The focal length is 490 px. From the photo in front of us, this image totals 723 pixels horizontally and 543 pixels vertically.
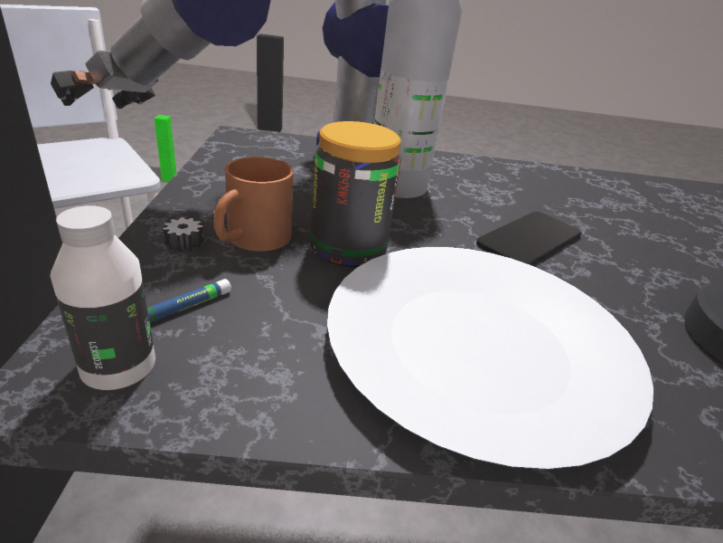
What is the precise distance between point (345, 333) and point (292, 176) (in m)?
0.192

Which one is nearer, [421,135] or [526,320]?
[526,320]

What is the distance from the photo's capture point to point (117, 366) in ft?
1.111

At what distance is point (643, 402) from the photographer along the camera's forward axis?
36.7 cm

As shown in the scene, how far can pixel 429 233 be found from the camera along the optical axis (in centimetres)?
59.6

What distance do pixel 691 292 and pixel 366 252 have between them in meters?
0.371

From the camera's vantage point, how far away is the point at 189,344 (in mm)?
394

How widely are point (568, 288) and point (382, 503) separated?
34.09 inches

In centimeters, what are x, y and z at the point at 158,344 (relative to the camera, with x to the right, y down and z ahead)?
(-16.3, 5.8, 39.1)

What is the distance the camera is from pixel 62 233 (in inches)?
11.49

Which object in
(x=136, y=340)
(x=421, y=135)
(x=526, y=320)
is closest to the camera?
(x=136, y=340)

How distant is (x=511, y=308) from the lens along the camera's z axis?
18.80 inches

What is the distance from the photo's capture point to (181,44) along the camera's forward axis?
505 mm

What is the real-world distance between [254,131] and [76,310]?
1.931ft

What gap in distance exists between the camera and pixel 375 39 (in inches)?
25.36

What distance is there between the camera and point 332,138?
45.2 centimetres

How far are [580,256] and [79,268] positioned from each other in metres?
0.526

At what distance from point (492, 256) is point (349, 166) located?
188 mm

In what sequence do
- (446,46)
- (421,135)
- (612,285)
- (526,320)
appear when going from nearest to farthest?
(526,320) < (612,285) < (446,46) < (421,135)

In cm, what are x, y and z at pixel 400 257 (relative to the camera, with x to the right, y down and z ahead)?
(4.1, -1.5, 50.5)

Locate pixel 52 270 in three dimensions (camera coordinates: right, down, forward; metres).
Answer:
(-0.195, -0.001, 0.308)

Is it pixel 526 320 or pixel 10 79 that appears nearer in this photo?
pixel 526 320

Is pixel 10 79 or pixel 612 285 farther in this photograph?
pixel 10 79
